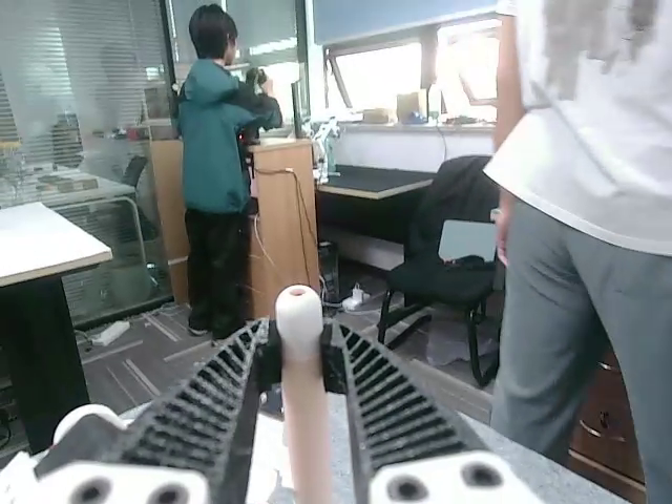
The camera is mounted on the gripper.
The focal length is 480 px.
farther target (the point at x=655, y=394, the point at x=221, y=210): point at x=221, y=210
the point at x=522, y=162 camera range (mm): 700
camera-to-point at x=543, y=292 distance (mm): 758
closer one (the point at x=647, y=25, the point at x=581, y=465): point at x=647, y=25
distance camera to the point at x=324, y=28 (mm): 2715
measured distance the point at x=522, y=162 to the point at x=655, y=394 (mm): 365
